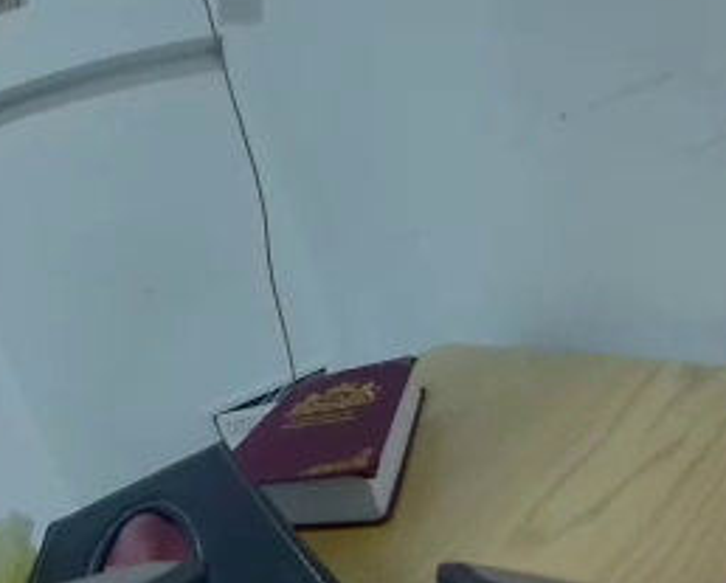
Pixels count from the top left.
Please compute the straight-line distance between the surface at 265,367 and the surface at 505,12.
80.7cm.
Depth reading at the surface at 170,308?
85.4cm.
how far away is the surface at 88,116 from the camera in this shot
77.5cm.
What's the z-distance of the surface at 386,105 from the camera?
65.9cm.
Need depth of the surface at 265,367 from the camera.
95.3cm.
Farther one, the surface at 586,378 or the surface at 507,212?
The surface at 507,212.
